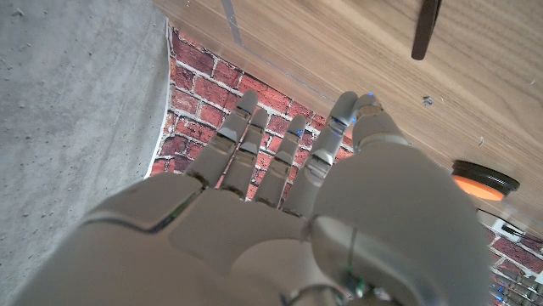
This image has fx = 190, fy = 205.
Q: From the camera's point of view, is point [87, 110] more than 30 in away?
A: no
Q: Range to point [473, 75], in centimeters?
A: Depth: 15 cm.
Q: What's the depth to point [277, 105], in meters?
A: Maybe 0.68 m.
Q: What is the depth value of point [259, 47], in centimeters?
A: Looks like 34 cm.
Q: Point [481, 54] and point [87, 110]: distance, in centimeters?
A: It comes to 59 cm.
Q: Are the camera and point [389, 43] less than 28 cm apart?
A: yes
